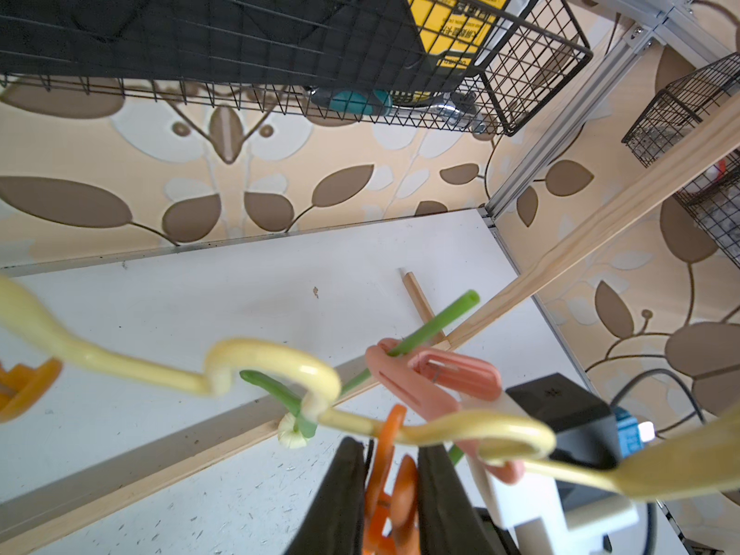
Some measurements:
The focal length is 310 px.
Question: Looking at this photo, what's the depth of the orange peg at (398, 491)?
1) 7.3 centimetres
2) 10.7 centimetres
3) 15.6 centimetres
4) 5.0 centimetres
Answer: 1

